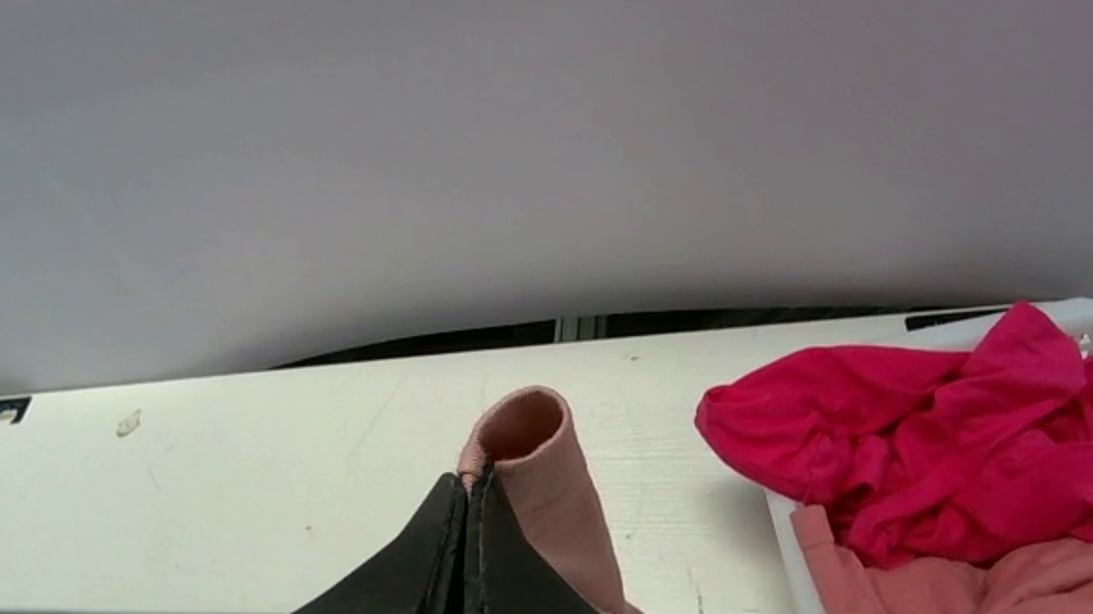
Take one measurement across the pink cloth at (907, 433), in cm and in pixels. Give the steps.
Real size ≈ 12.0 cm
Opposite edges: (894, 348), (927, 555)
Size in the image = √((927 − 894)² + (555 − 348)²) = 210 px
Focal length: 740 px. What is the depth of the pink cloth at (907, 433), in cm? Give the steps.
Depth = focal length × real size ÷ size in the image = 740 × 12.0 ÷ 210 = 42.3 cm
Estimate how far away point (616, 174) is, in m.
0.53
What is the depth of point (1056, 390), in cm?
40.7
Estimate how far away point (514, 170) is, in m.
0.54
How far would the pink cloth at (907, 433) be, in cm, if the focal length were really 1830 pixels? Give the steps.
Depth = focal length × real size ÷ size in the image = 1830 × 12.0 ÷ 210 = 104.6 cm
